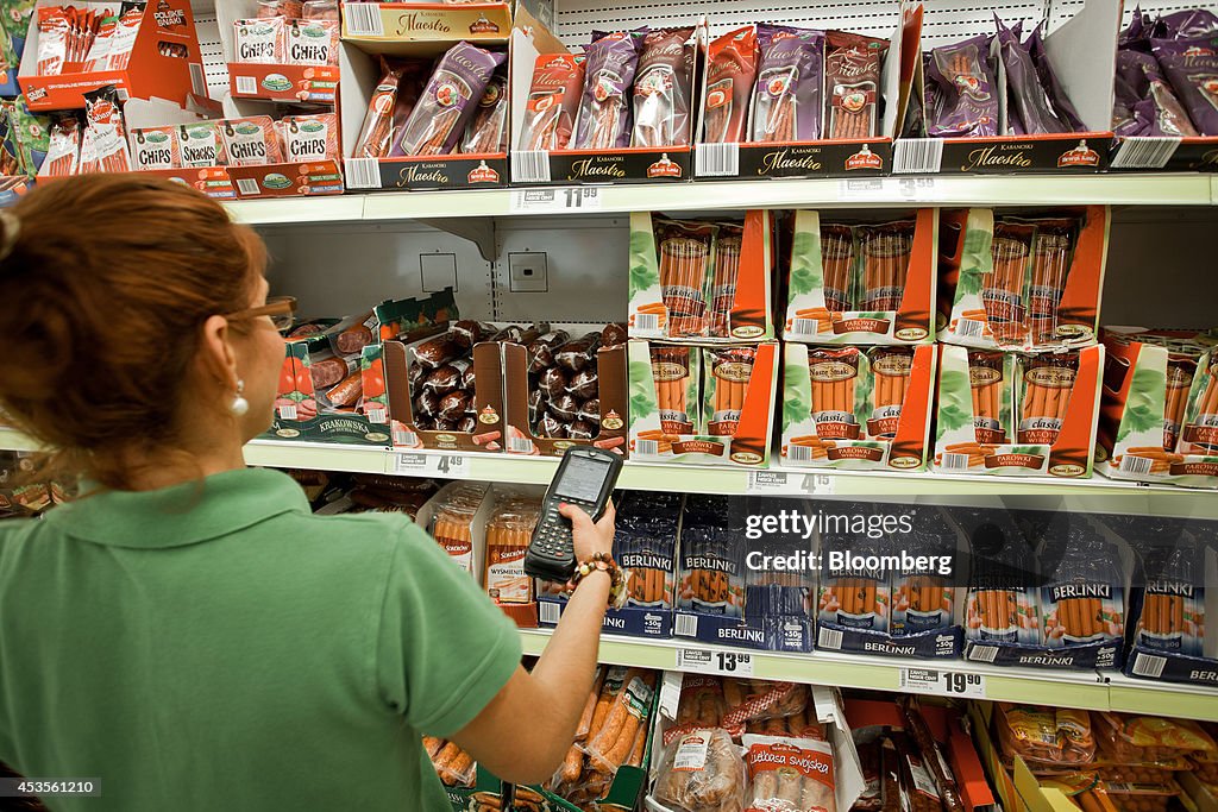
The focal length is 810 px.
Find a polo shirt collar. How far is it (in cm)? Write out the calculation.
Pixel: (181, 510)
Edge pixels: (46, 520), (302, 493)
Apparent size = sqrt((302 - 46)^2 + (520 - 493)^2) = 257 px
True size: about 20.9 cm
Depth = focal length * true size / apparent size = 810 * 20.9 / 257 = 65.9 cm
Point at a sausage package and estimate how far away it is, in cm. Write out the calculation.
Pixel: (1024, 279)
Edge pixels: (940, 295), (1106, 262)
Apparent size = sqrt((1106 - 940)^2 + (295 - 262)^2) = 169 px
True size: about 22.7 cm
Depth = focal length * true size / apparent size = 810 * 22.7 / 169 = 108.8 cm
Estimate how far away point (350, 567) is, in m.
0.65
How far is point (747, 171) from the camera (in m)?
1.05
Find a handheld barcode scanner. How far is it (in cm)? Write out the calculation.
Pixel: (579, 492)
Edge pixels: (538, 577), (598, 448)
Apparent size = sqrt((598 - 538)^2 + (577 - 448)^2) = 142 px
True size: about 18.6 cm
Depth = focal length * true size / apparent size = 810 * 18.6 / 142 = 106.1 cm
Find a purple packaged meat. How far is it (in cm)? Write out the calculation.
Pixel: (789, 85)
Edge pixels: (783, 140), (793, 29)
Apparent size = sqrt((793 - 783)^2 + (140 - 29)^2) = 111 px
True size: about 15.5 cm
Depth = focal length * true size / apparent size = 810 * 15.5 / 111 = 113.1 cm
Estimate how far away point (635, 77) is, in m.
1.19
